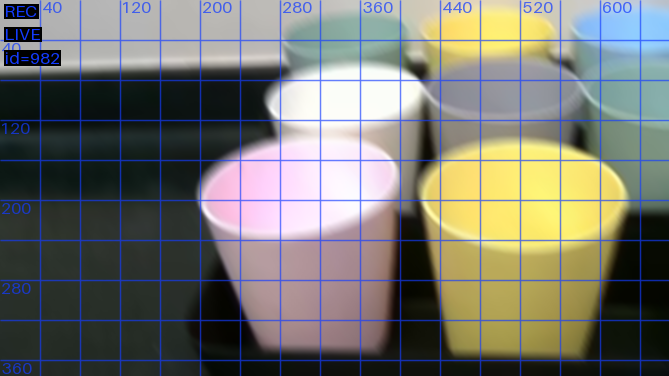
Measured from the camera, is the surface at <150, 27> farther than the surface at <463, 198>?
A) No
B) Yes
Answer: B
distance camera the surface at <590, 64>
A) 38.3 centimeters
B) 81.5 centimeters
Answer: A
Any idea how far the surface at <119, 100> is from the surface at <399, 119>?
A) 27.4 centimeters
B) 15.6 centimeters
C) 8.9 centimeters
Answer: A
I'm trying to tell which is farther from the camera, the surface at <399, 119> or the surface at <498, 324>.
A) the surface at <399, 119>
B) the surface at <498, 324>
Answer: A
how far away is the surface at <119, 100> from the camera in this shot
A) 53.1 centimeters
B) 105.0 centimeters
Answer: A
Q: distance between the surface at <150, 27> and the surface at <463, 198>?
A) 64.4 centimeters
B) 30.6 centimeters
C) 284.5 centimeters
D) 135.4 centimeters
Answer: B
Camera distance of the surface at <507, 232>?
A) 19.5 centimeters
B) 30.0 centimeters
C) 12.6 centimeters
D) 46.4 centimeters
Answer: B
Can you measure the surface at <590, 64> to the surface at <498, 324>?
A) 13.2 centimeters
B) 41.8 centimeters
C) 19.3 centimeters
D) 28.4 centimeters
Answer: C
